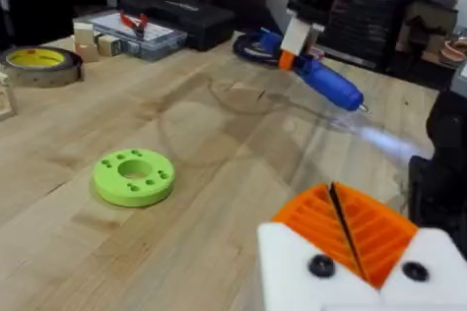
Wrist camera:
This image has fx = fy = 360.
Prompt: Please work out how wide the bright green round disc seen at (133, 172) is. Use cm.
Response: 8.4

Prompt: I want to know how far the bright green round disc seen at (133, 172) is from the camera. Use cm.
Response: 42.2

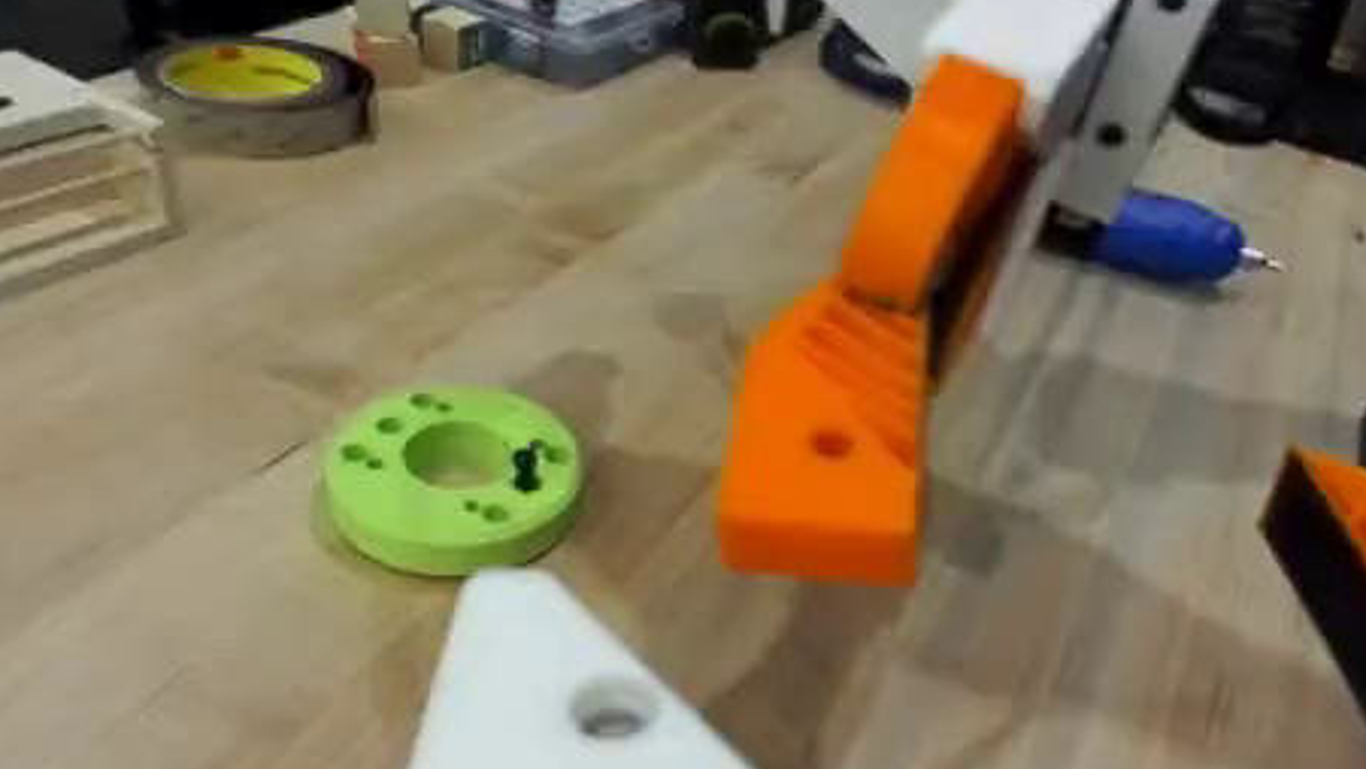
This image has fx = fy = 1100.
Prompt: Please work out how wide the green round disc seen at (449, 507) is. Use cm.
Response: 8.5

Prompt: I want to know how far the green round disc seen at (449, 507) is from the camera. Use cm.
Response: 37.2

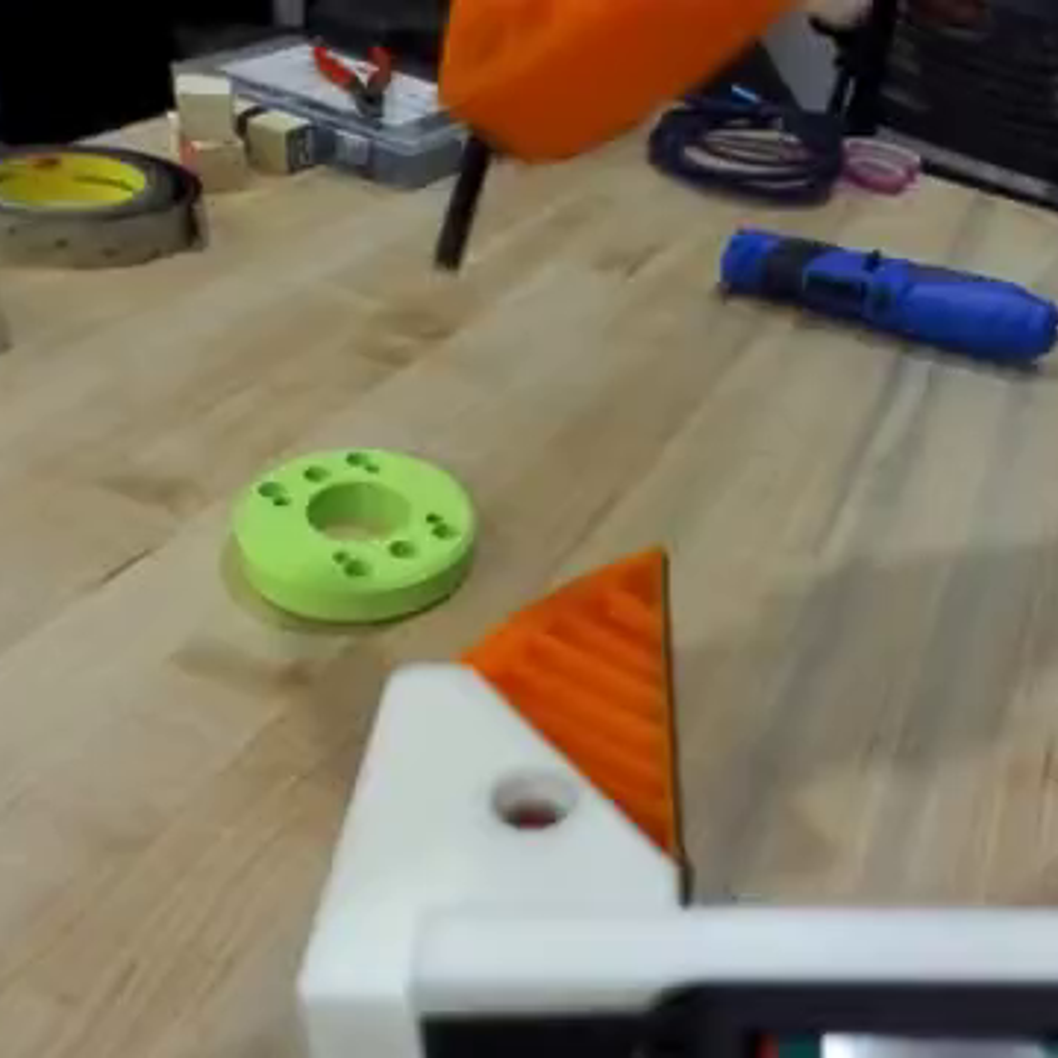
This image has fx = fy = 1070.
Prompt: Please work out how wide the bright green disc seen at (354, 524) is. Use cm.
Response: 8.5

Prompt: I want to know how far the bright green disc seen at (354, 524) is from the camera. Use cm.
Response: 42.7

